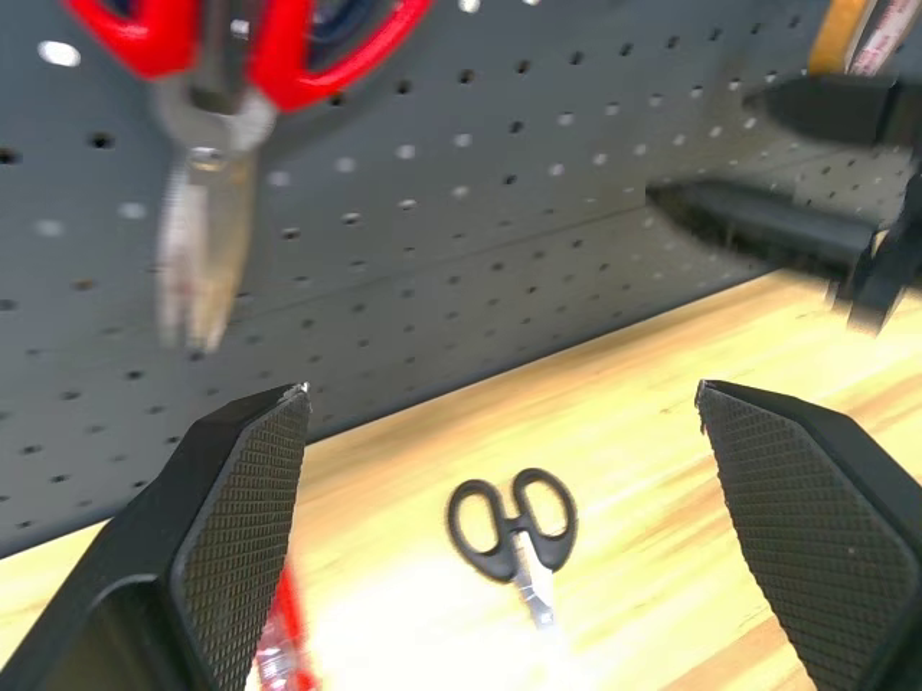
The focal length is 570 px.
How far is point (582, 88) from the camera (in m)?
0.234
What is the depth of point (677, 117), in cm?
27.2
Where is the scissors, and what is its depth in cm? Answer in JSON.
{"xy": [526, 554], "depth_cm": 28.6}
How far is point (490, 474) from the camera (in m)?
0.316
